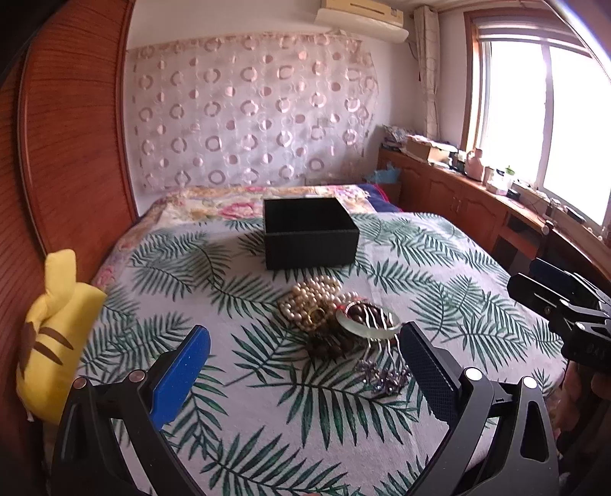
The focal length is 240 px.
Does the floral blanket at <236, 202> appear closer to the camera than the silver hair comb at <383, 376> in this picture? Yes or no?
No.
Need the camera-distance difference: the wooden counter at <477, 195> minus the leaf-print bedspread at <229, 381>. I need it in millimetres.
Around 939 millimetres deeper.
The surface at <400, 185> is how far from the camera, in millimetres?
About 1872 millimetres.
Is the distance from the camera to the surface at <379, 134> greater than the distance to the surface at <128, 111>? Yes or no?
Yes.
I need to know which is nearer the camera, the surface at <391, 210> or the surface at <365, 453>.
The surface at <365, 453> is closer.
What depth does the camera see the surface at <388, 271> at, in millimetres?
I'd say 330 millimetres.
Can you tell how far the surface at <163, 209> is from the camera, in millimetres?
Looks like 1097 millimetres.
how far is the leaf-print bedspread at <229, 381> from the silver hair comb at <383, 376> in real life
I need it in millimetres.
I'd say 144 millimetres.
